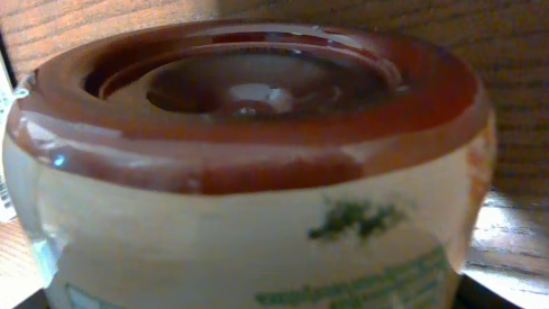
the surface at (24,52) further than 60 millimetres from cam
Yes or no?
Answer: yes
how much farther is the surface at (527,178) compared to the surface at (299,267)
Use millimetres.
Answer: about 30 millimetres
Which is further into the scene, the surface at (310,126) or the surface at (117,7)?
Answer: the surface at (117,7)
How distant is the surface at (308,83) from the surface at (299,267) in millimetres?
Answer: about 47 millimetres
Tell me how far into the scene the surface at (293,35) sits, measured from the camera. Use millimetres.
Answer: about 80 millimetres
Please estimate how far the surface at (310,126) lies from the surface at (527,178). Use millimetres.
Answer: about 54 millimetres
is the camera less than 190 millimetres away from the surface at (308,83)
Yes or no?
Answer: yes
